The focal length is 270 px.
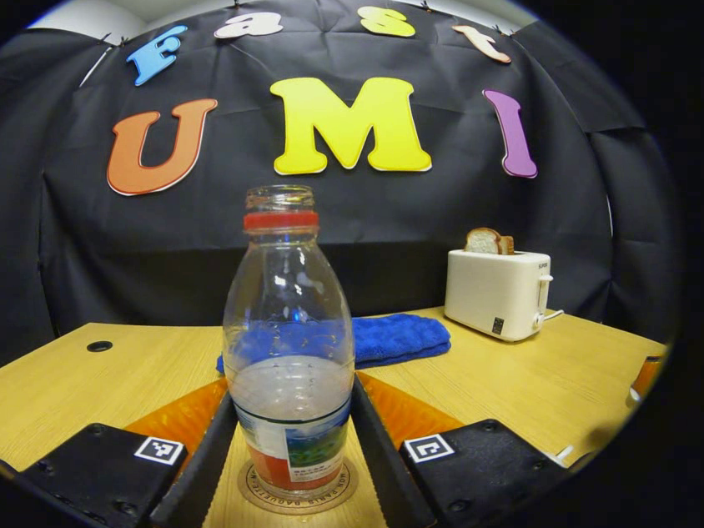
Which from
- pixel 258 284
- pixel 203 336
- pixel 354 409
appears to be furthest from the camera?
pixel 203 336

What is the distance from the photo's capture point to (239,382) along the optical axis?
0.09 meters

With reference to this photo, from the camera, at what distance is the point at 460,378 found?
0.29m

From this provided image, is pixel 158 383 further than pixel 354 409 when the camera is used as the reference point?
Yes

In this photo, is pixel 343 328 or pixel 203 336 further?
pixel 203 336

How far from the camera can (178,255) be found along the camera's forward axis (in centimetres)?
46.8

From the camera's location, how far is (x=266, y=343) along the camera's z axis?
9.1 cm

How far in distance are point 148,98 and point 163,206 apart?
15.36 inches

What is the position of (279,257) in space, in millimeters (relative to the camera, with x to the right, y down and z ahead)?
(-27, -3, 96)

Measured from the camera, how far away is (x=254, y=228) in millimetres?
96

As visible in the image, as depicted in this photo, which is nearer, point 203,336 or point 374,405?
point 374,405

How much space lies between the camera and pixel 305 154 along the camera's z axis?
0.52 meters

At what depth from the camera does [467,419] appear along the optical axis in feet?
0.67

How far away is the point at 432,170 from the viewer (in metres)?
0.58

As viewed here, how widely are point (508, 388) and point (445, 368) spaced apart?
0.10 meters

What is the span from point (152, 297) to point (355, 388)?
549 mm

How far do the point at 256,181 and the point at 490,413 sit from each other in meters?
0.59

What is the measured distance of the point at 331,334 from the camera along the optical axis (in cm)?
10.0

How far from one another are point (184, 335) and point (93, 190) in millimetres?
473

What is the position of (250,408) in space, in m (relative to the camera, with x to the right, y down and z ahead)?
(-0.039, 0.069, 0.090)

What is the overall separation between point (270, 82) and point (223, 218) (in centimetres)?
41.5

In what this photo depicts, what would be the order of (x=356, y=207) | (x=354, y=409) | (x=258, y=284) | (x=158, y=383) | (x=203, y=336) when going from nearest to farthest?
1. (x=258, y=284)
2. (x=354, y=409)
3. (x=158, y=383)
4. (x=203, y=336)
5. (x=356, y=207)

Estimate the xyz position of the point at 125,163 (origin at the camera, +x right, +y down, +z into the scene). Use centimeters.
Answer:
(-51.2, -28.3, 41.4)
